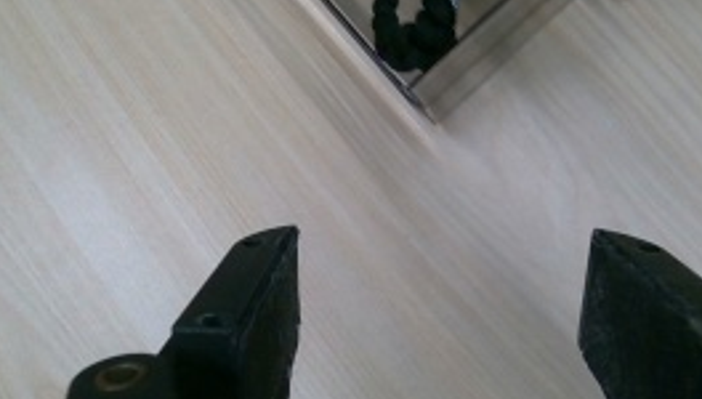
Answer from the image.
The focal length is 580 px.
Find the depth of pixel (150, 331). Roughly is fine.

20 centimeters

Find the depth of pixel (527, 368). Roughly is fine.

18 centimeters

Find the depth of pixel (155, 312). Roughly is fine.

20 centimeters

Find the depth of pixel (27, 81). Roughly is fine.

22 centimeters

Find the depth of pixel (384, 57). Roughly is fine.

16 centimeters

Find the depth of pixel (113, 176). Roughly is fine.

21 centimeters

